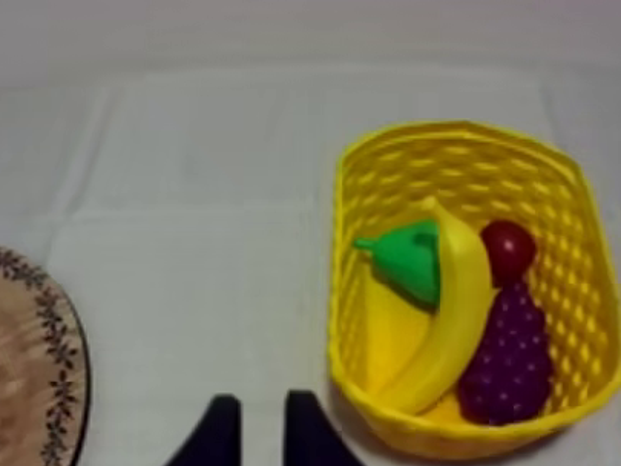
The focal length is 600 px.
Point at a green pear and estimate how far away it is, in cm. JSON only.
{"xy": [411, 262], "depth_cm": 39.9}
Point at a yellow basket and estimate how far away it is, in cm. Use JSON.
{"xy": [581, 219], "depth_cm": 36.9}
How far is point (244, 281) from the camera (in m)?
0.458
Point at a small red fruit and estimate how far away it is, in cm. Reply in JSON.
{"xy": [509, 247], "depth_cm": 40.9}
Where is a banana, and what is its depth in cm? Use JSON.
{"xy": [453, 319], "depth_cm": 35.9}
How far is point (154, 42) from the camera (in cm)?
58.2
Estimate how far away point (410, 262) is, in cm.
40.0
